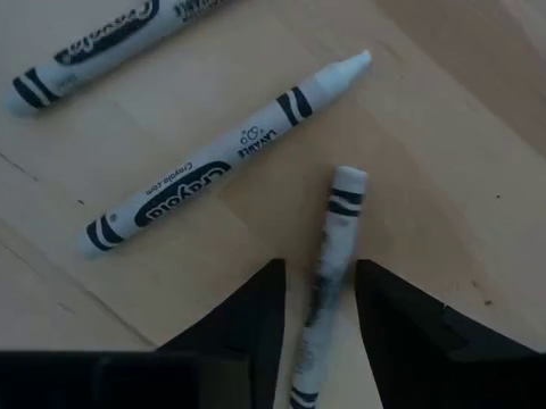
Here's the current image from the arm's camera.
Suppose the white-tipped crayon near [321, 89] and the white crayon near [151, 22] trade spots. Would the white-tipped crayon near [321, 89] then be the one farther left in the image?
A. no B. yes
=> B
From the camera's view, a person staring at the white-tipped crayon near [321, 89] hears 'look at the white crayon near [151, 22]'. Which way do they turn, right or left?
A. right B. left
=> B
